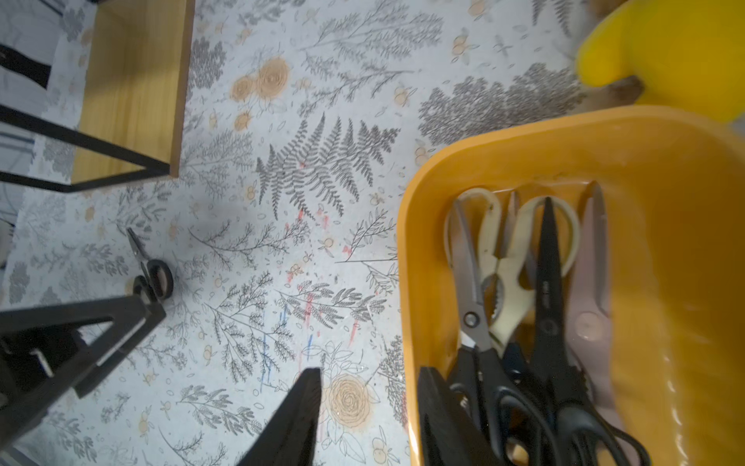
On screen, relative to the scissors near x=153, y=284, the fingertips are lower.
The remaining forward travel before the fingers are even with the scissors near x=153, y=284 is 18cm.
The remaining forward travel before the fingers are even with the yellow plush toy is 9cm.
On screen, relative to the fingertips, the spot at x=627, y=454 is lower.
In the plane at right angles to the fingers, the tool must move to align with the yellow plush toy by 15cm to the right and 11cm up.
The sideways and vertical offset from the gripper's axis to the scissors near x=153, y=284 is 25cm to the left and 9cm down.
